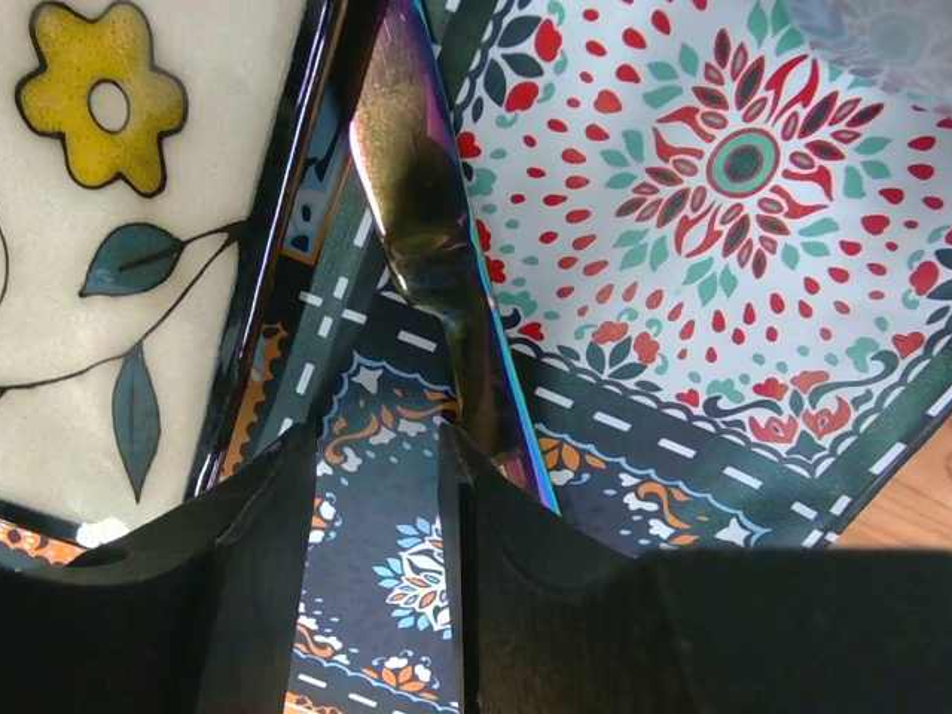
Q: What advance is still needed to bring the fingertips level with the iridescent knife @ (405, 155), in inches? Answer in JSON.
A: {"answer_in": 0.9}
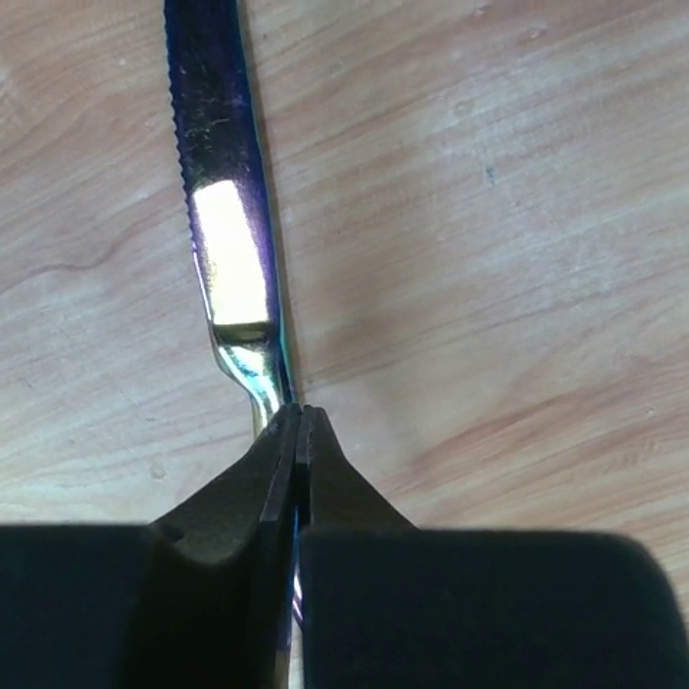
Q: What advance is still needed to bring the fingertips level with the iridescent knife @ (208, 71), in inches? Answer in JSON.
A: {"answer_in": 1.8}
